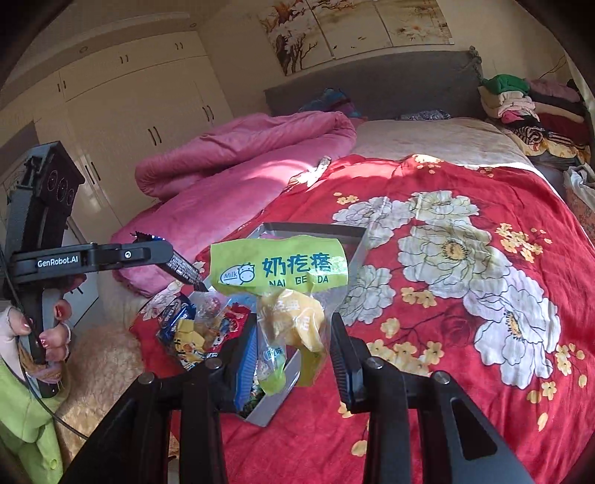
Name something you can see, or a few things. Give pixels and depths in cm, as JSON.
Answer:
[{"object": "red floral bedspread", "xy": [464, 298], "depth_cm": 19.9}, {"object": "green header", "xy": [279, 268], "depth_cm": 12.1}]

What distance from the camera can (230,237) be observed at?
0.504m

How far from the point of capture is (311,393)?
0.660 ft

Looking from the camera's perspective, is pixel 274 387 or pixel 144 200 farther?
pixel 144 200

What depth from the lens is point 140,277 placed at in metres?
0.421

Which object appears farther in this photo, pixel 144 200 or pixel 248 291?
pixel 144 200

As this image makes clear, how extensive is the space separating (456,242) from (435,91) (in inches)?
70.70

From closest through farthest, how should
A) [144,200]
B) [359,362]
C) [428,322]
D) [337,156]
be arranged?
[359,362] → [428,322] → [337,156] → [144,200]

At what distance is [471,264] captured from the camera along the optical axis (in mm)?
230

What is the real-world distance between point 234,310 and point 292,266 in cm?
14.4

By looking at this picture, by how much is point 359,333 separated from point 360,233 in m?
0.162

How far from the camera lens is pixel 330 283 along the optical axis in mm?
122

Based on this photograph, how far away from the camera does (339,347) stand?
0.090 metres

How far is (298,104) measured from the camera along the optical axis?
1.880 metres

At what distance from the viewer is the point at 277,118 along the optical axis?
2.861 ft

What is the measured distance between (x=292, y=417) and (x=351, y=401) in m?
0.158

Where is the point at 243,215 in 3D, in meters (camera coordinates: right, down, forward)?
(-0.128, -0.111, 0.550)

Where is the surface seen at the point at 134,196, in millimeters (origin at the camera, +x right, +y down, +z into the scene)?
(-1579, -630, 1786)
